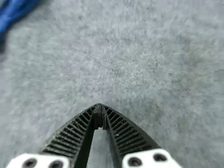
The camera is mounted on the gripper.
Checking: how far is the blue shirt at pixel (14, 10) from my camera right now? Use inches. About 6.3 in
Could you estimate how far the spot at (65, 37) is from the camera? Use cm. About 16.6 cm
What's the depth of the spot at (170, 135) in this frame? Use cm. About 13.6 cm
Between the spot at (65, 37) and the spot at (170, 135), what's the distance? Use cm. About 13.8 cm
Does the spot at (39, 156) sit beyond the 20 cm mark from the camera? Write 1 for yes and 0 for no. 0
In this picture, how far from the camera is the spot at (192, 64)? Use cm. About 15.1 cm
